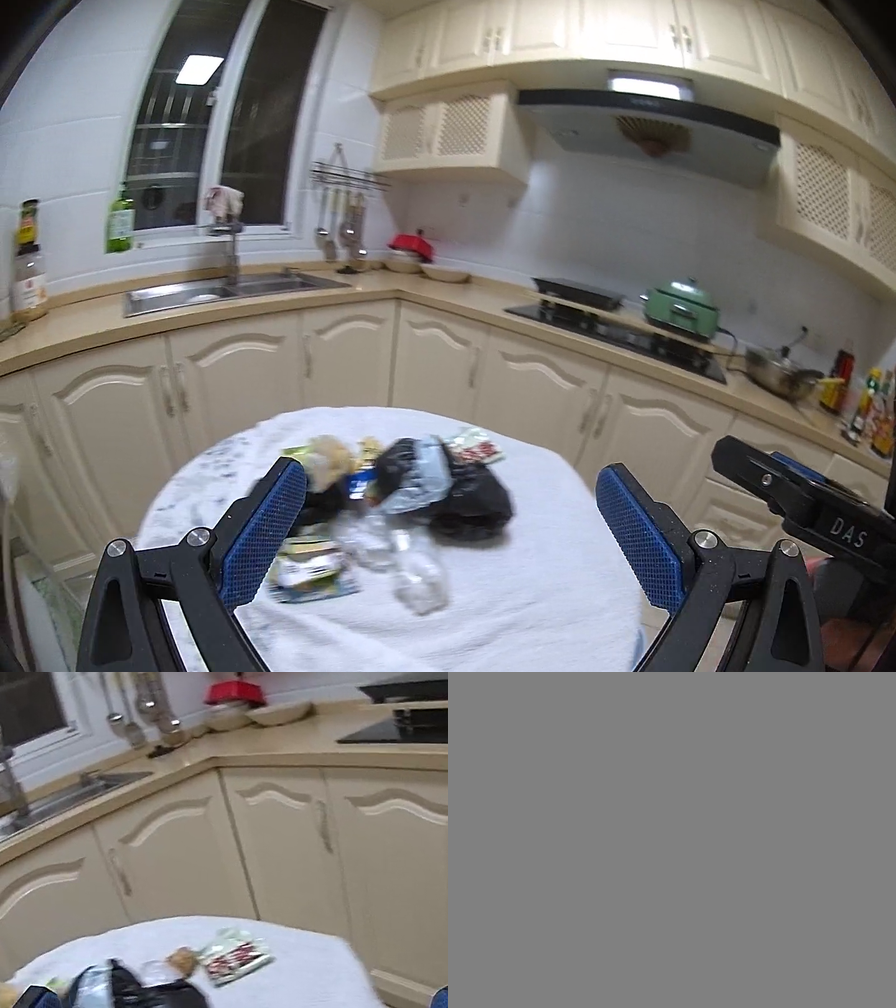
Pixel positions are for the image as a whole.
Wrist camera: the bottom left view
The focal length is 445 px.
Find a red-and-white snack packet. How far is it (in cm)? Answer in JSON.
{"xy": [236, 957], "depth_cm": 48.0}
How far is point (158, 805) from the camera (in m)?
1.212
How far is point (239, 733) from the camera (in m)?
1.593
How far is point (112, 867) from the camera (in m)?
1.150
